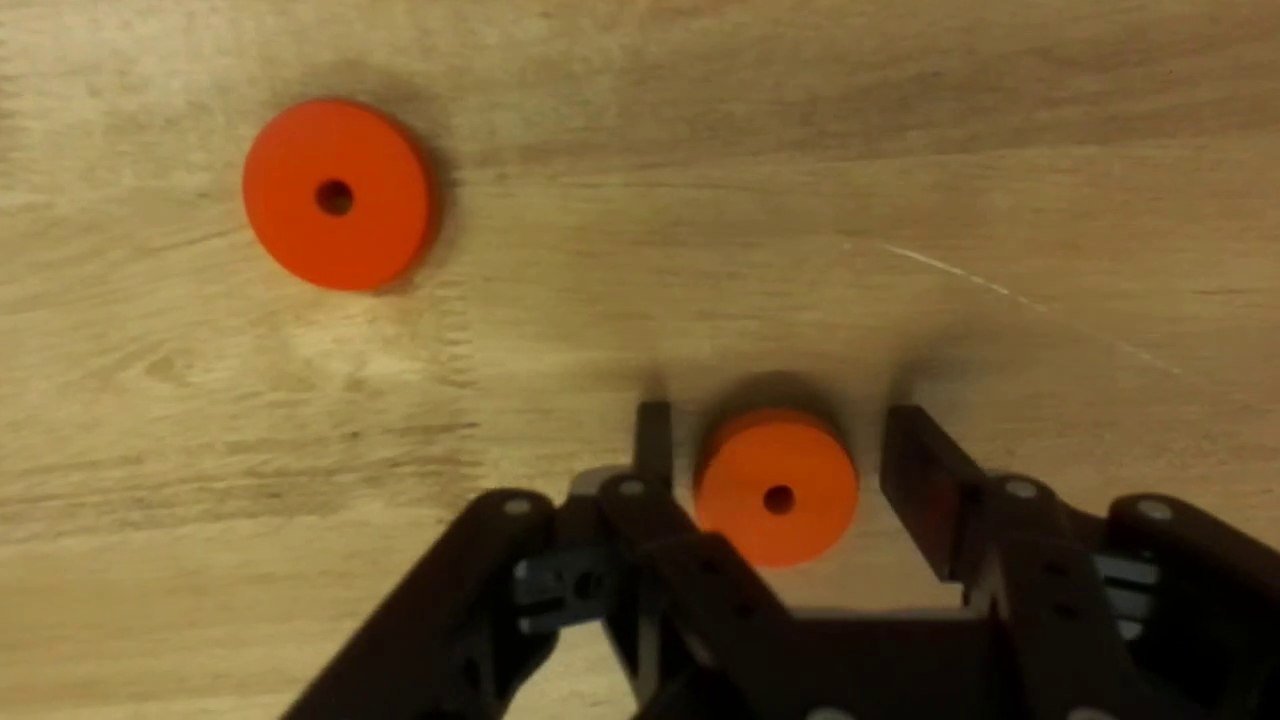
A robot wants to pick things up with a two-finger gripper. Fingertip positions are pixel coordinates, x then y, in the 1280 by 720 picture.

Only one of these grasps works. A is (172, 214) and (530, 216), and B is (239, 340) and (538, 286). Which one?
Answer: A

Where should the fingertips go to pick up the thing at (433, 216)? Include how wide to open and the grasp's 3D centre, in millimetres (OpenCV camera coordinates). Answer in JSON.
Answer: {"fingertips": [[320, 47], [380, 332]], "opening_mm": 57, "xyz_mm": [-60, -34, 150]}

